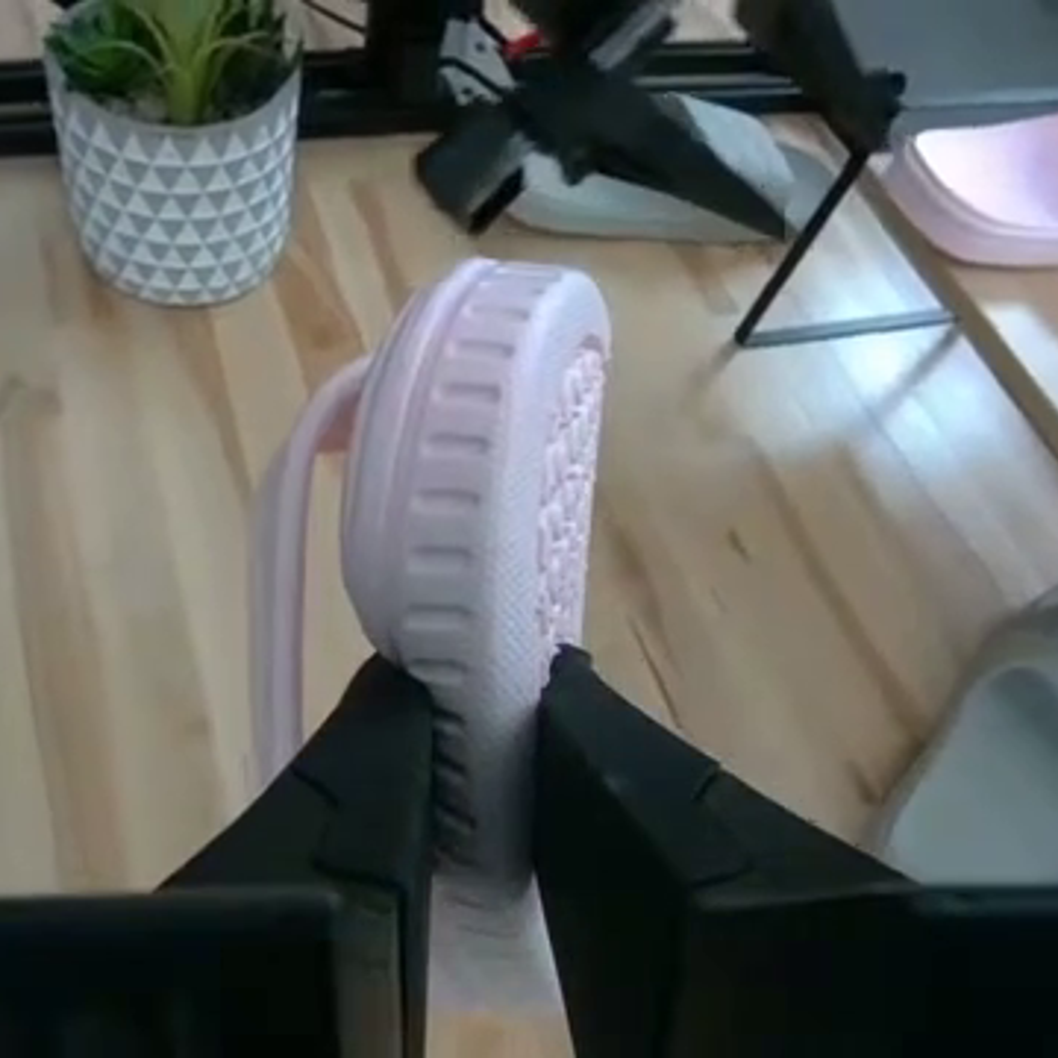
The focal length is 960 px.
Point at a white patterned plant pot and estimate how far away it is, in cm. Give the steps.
Location: (177, 189)
Edges: (64, 179), (290, 193)
Apparent size = √((290 - 64)² + (193 - 179)²) = 226 px
True size ≈ 12.4 cm
Distance = focal length · true size / apparent size = 960 · 12.4 / 226 = 52.7 cm
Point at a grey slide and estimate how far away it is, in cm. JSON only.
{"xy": [1044, 783], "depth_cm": 44.9}
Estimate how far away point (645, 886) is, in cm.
6.3
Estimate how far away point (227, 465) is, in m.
0.52
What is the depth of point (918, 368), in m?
0.65
